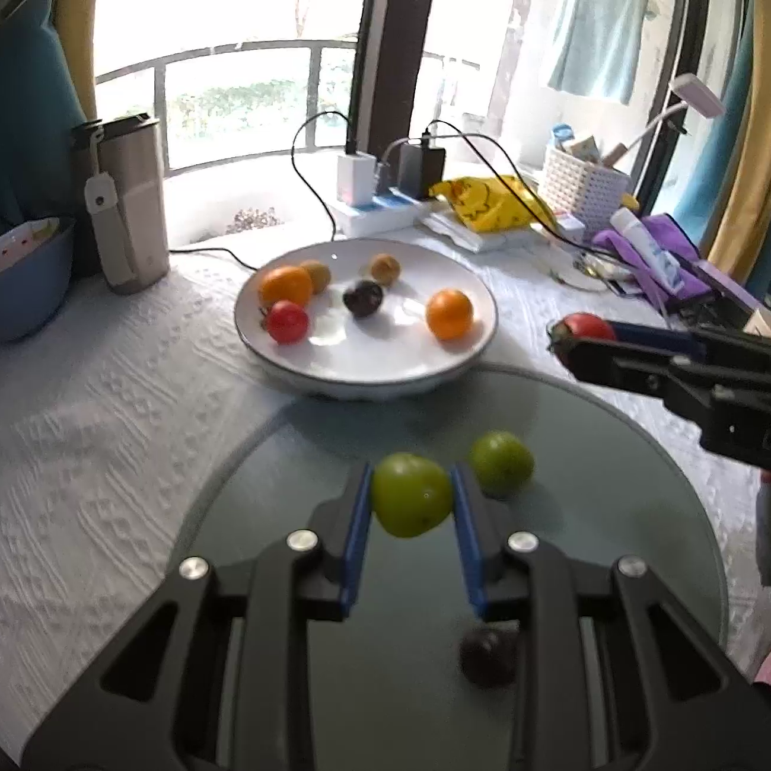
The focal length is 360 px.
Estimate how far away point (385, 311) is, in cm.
26.4
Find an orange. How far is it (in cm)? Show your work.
Location: (449, 314)
Edge pixels: (449, 289), (449, 339)
Apparent span = 339 − 289 = 50 px
Real span ≈ 3.4 cm
Depth = focal length × real span ÷ apparent span = 360 × 3.4 ÷ 50 = 24.5 cm
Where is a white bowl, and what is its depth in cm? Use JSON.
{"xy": [386, 354], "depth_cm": 23.3}
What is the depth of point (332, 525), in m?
0.086
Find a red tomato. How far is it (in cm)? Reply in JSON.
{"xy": [284, 322], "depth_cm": 21.1}
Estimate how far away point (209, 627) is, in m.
0.054
